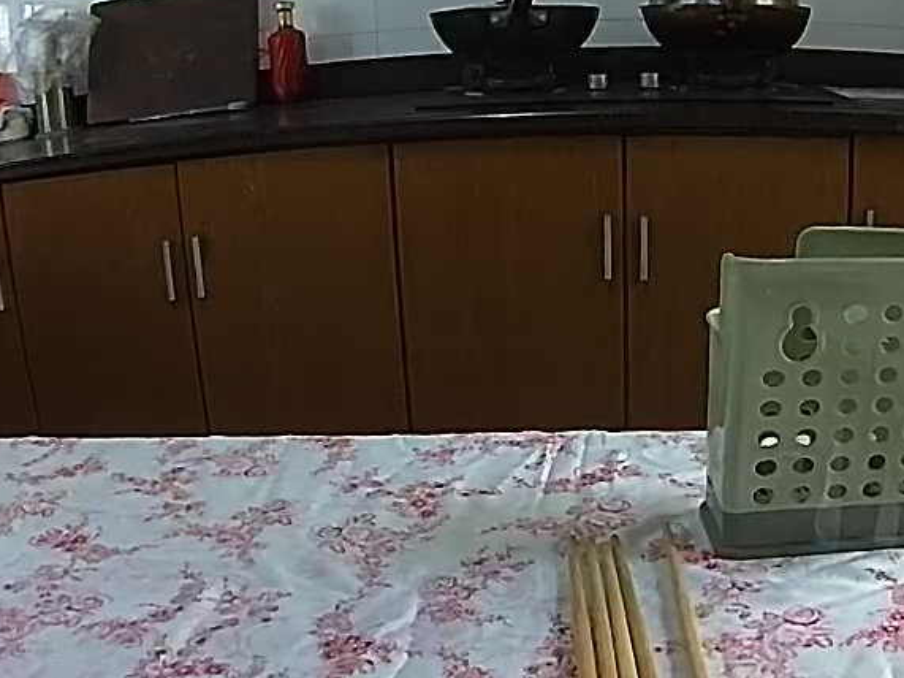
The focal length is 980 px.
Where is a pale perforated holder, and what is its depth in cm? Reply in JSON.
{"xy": [852, 352], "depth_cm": 41.6}
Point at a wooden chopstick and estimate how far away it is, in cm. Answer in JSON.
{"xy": [694, 645], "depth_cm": 37.6}
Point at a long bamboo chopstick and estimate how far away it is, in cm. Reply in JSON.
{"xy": [578, 617], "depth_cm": 39.8}
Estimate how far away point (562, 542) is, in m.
0.471
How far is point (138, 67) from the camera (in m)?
1.953
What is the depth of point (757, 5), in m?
1.617
